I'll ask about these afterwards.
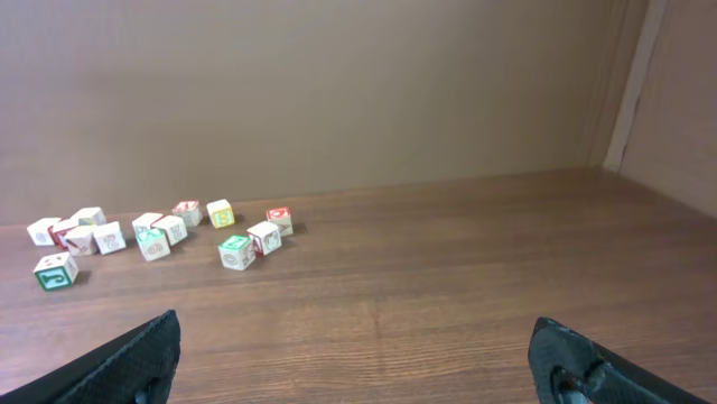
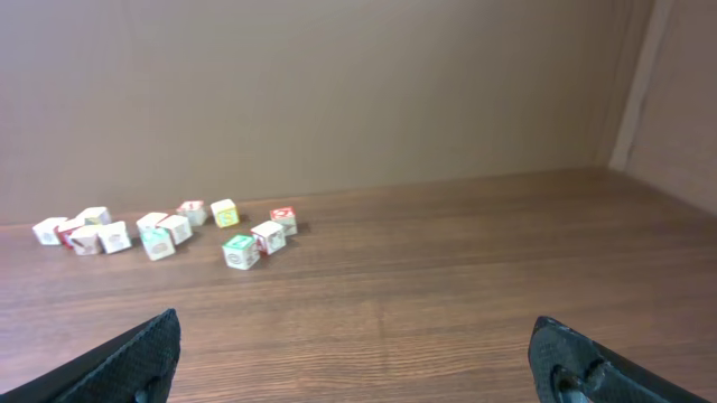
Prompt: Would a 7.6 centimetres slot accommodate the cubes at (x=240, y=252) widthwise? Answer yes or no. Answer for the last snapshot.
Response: Yes.

